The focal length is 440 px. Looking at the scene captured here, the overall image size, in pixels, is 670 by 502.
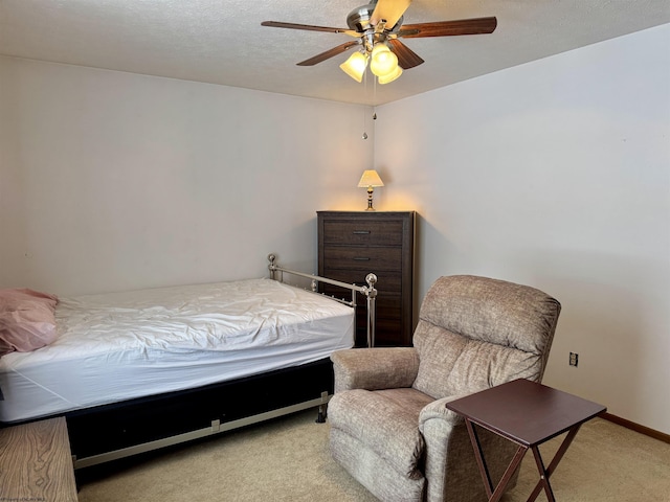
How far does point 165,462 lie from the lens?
2449 millimetres

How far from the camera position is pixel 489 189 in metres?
3.72

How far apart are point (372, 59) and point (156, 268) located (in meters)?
2.64

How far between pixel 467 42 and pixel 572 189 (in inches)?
50.2

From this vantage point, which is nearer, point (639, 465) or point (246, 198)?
point (639, 465)

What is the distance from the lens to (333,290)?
4.23 m

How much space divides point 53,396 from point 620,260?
11.1ft

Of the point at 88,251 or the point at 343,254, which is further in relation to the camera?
the point at 343,254

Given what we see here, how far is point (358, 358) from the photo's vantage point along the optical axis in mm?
2426

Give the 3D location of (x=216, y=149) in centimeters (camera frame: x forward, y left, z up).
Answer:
(400, 109, 93)

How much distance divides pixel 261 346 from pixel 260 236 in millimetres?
1810

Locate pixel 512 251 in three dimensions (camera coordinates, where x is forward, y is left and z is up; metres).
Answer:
(3.54, -1.44, 0.00)

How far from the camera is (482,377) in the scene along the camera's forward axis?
84.4 inches

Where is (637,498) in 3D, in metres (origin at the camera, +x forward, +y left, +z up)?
(2.18, -1.51, -1.24)

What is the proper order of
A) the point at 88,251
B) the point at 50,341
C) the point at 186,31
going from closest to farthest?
the point at 50,341 < the point at 186,31 < the point at 88,251

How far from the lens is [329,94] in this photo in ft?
14.1

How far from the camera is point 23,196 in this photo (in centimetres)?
325

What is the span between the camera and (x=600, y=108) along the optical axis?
2953 mm

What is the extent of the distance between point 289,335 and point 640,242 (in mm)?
2311

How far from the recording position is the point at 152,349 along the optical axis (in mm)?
2322

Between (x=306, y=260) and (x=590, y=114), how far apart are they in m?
2.79

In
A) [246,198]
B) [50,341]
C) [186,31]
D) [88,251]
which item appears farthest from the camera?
[246,198]

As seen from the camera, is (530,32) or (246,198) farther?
(246,198)
